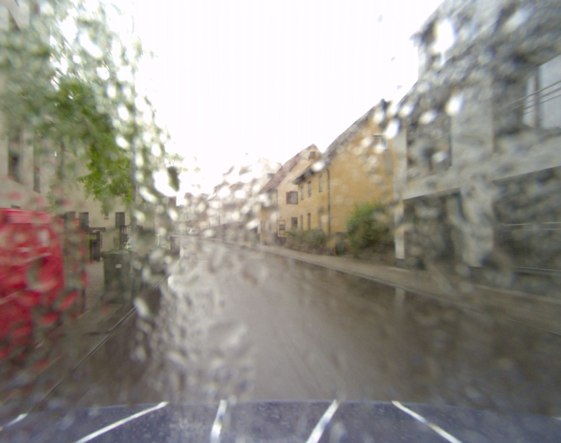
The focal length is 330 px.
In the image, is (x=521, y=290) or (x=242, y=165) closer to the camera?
(x=521, y=290)

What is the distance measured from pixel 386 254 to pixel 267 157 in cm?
3966

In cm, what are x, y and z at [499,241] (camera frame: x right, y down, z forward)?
(518, 51, 916)

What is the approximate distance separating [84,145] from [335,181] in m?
18.7

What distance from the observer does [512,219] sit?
359 inches

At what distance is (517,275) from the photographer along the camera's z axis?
8802mm

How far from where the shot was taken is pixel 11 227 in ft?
10.6

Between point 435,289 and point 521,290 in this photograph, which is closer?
point 521,290

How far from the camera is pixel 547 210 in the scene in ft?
27.1

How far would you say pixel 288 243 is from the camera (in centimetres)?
2797

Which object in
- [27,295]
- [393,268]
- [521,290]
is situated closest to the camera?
[27,295]

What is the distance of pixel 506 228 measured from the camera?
9165 mm

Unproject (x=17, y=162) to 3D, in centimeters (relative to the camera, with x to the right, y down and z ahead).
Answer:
(-1011, -231, 1145)

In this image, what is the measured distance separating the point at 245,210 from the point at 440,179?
40.9 metres

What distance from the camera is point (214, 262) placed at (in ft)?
56.8

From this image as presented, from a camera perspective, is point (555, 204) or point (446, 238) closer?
point (555, 204)

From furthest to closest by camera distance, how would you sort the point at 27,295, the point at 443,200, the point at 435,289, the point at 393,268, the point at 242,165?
the point at 242,165 → the point at 393,268 → the point at 443,200 → the point at 435,289 → the point at 27,295

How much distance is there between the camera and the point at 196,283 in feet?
34.0

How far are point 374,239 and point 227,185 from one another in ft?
144

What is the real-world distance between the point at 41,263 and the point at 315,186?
22.2 m

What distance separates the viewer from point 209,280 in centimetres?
1100

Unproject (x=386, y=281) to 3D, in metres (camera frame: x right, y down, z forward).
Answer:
(3.24, 1.91, 11.29)

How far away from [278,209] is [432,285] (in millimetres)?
24997
